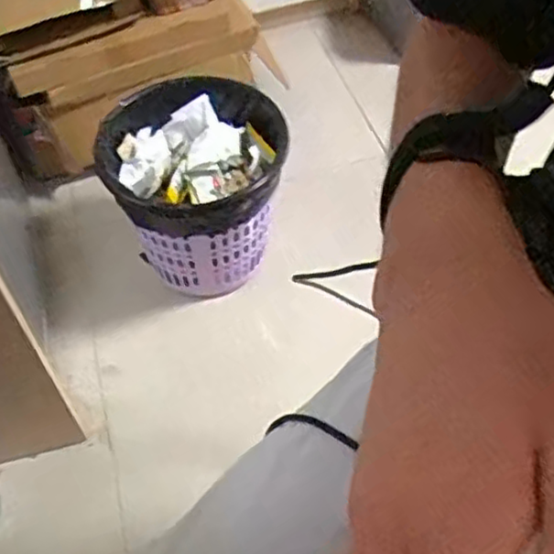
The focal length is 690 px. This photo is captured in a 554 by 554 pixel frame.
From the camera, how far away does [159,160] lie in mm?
1088

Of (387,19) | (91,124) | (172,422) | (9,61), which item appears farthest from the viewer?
(387,19)

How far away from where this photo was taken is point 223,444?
3.416 ft

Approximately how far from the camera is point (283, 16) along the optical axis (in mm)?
1602

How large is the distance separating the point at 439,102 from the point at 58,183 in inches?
42.41

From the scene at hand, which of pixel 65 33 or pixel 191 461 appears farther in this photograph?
pixel 65 33

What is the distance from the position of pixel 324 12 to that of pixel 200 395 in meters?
0.99

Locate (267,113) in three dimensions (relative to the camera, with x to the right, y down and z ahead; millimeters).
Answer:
(-15, -262, 1106)

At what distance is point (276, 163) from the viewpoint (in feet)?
3.35

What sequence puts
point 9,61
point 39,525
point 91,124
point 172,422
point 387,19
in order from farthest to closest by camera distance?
point 387,19
point 91,124
point 9,61
point 172,422
point 39,525

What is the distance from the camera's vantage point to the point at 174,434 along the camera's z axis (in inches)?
41.02

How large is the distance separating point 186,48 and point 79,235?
0.44 meters

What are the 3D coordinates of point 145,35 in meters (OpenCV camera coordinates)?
(-0.236, -0.434, 1.217)

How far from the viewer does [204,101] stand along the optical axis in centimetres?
110.7

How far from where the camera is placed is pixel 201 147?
1060mm

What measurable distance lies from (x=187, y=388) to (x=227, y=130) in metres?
0.41

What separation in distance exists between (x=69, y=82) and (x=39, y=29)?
0.10 m

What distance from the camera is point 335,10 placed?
64.14 inches

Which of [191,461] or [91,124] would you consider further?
[91,124]

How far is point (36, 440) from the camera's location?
0.98 m

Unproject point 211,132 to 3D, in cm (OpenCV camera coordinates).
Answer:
(-10.2, -22.6, 107.5)

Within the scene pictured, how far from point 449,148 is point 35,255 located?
122.0cm
